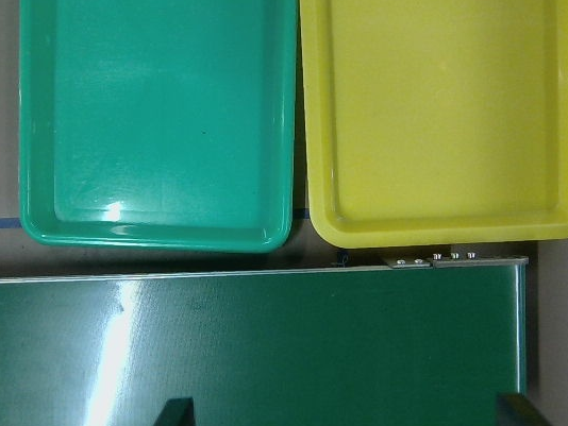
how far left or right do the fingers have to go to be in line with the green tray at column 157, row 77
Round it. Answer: left 15 cm
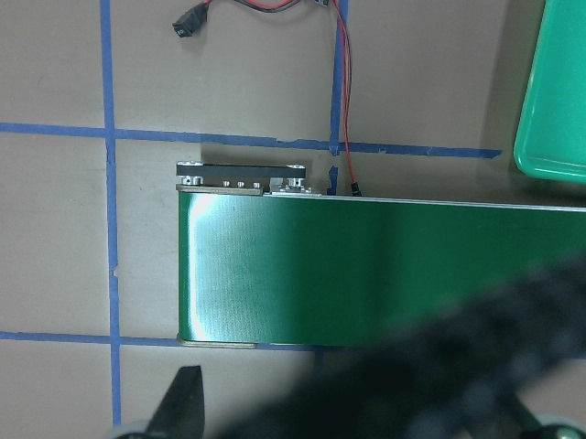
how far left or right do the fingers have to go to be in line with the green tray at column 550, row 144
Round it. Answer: right 27 cm
